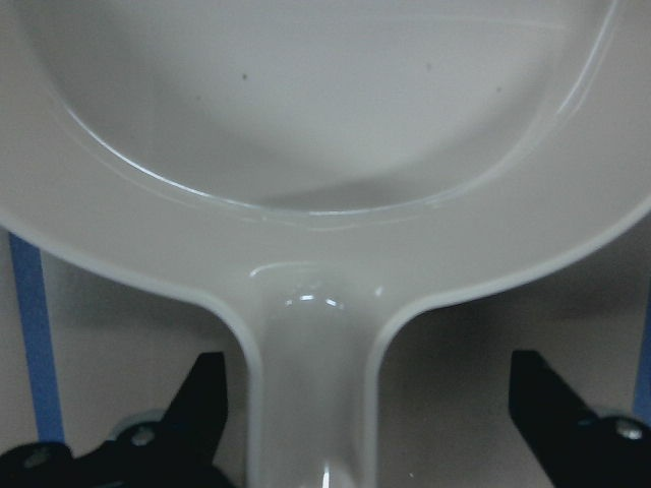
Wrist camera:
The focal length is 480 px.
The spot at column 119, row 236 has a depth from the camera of 143 millimeters.
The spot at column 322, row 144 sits 166 millimeters from the camera.
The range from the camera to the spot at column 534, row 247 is 155 millimeters.
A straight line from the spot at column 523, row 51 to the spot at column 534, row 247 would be 69 millimeters long.
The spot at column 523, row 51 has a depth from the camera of 165 millimeters.
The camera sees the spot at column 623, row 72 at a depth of 161 millimeters.
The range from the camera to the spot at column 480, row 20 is 162 millimeters.
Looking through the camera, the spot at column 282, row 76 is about 160 millimeters away.
